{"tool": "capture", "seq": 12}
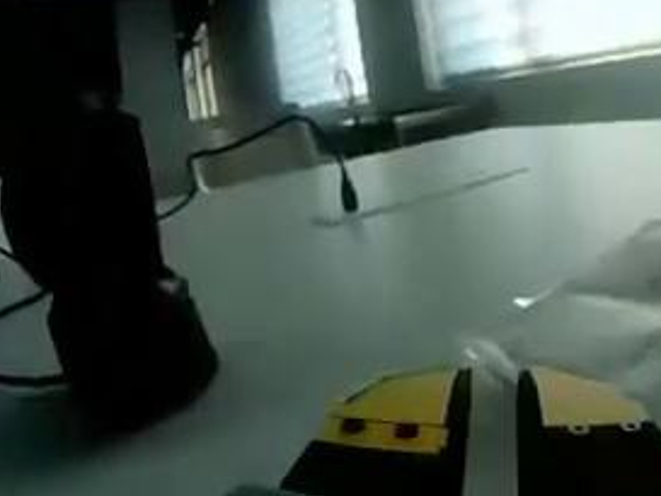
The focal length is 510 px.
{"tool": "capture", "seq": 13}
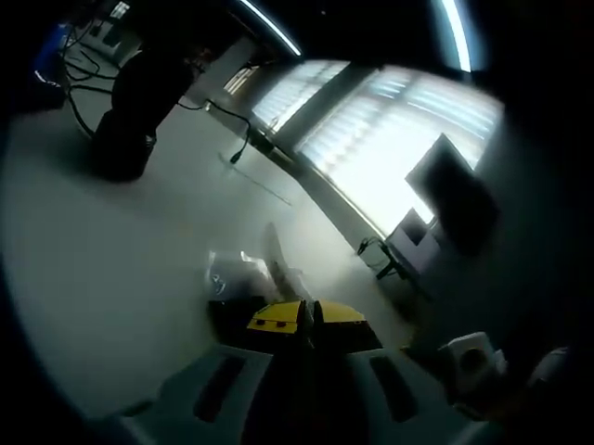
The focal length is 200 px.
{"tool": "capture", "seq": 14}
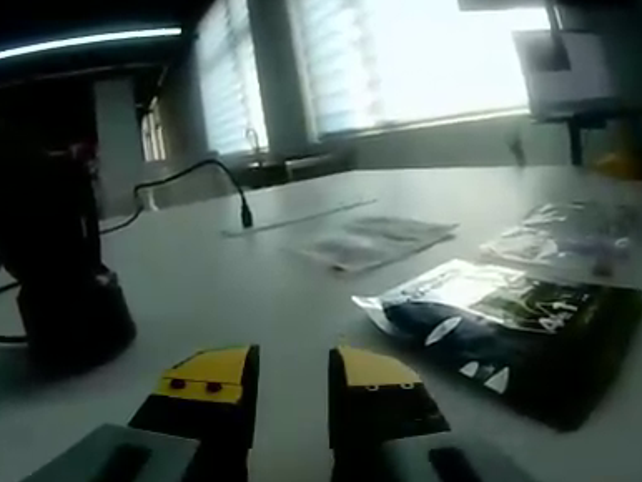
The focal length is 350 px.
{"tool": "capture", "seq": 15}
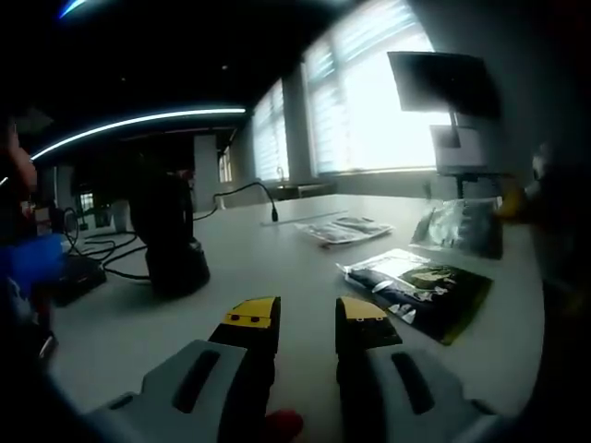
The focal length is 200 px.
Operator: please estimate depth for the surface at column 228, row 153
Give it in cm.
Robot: 500.6
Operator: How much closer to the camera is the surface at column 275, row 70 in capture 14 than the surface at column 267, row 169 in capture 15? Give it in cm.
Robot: 99.1
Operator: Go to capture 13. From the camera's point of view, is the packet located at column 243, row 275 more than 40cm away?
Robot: no
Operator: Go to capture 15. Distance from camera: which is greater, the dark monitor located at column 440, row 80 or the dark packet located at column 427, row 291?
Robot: dark monitor
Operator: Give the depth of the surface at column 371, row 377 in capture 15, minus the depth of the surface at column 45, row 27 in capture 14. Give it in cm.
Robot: -189.8
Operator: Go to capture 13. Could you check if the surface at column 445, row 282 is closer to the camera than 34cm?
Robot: no
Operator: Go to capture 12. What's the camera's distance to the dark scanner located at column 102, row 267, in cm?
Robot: 22.6
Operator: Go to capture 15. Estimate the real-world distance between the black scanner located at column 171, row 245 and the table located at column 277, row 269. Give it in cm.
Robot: 16.5
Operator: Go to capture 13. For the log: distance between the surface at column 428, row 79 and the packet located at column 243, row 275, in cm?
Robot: 264.8
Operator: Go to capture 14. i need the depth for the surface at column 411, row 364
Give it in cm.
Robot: 17.7
